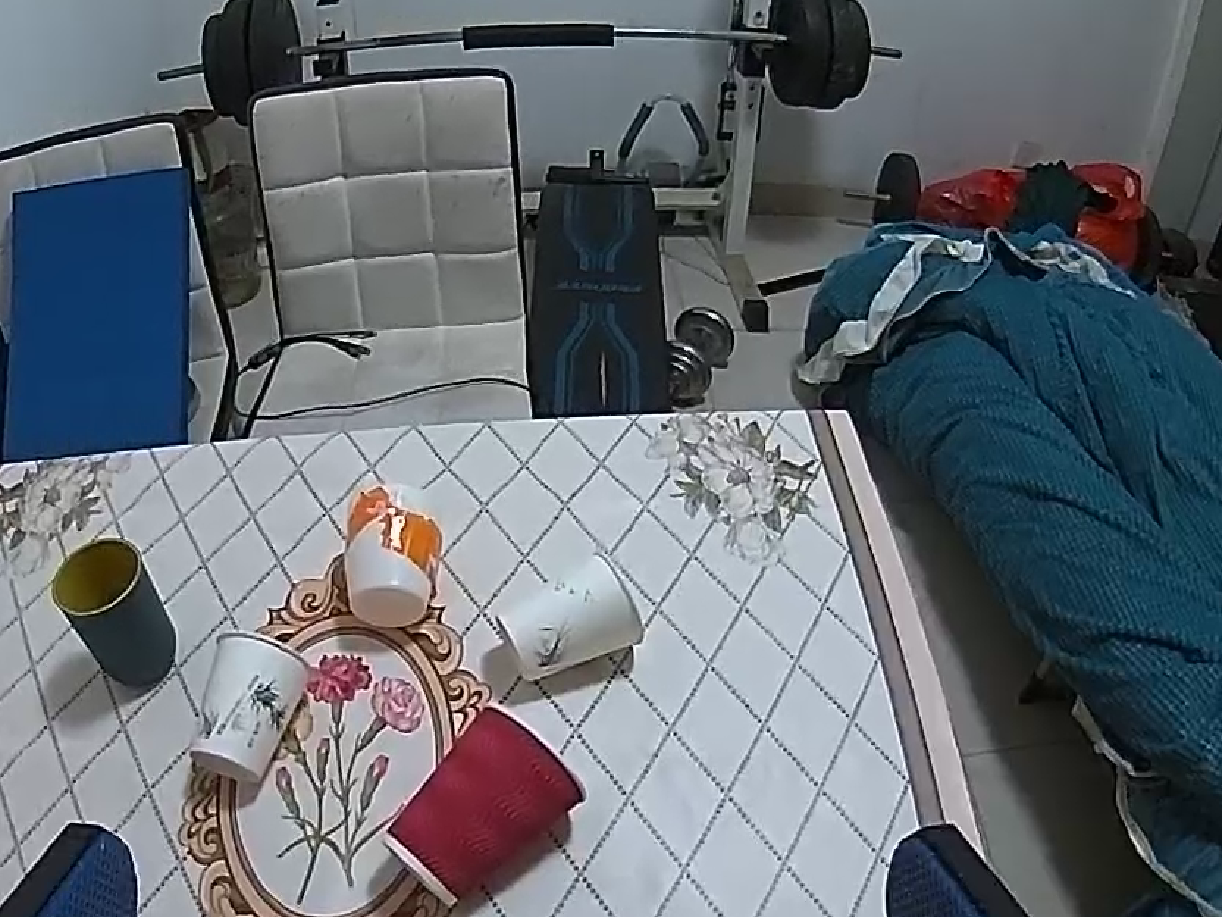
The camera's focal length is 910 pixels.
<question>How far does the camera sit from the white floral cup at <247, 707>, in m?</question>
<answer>0.58 meters</answer>
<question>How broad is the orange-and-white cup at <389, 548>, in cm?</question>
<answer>7 centimeters</answer>
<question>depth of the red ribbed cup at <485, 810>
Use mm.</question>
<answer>526 millimeters</answer>
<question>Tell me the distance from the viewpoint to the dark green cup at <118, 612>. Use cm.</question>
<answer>59 centimeters</answer>
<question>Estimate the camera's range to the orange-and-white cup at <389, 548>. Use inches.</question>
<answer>26 inches</answer>
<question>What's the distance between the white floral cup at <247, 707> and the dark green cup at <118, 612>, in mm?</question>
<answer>116 millimeters</answer>
